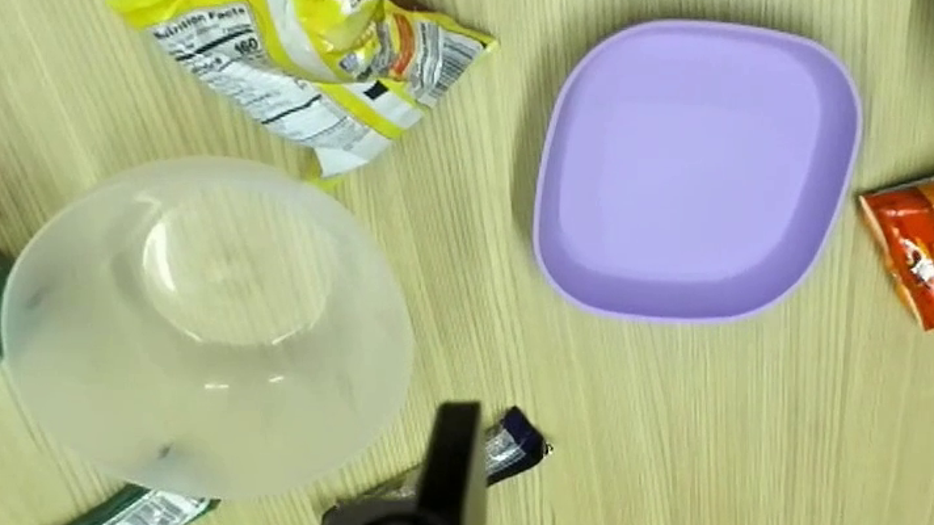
With col = int(2 * x / width), which index would the translucent bowl located at column 206, row 328 get, column 0 or column 1? Answer: column 0
To group a napkin with the translucent bowl located at column 206, row 328, which side of the photo, left or right, should it be placed on? Answer: left
